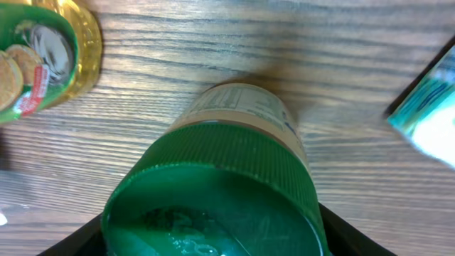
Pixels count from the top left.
The estimated depth of the teal packet at (421, 112) from the camera is 10 cm.
Laterally, the teal packet at (421, 112) lies away from the gripper tips by 9 cm to the right.
